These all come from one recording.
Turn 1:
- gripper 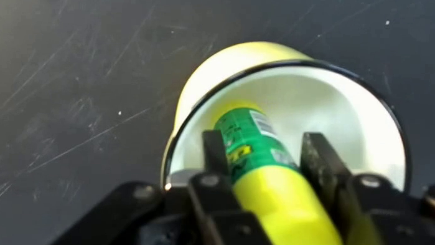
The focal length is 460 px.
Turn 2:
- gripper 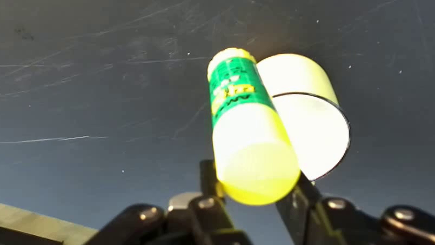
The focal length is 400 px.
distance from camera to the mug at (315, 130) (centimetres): 33
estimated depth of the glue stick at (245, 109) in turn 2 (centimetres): 16
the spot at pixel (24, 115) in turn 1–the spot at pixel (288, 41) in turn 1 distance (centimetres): 15
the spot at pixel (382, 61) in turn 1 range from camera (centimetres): 26
